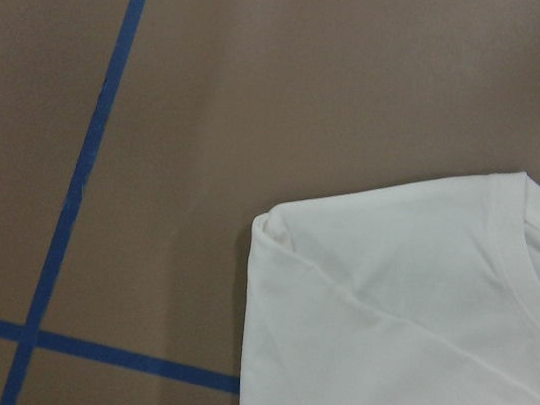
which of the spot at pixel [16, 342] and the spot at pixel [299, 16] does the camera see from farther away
The spot at pixel [299, 16]
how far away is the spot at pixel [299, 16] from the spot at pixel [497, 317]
9.6 inches
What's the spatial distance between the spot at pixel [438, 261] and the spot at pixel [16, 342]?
10.4 inches
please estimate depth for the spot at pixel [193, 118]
12.3 inches
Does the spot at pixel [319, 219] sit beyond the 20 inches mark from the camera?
No
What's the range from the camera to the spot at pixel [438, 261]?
11.7 inches
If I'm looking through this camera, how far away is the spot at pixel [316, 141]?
12.6 inches
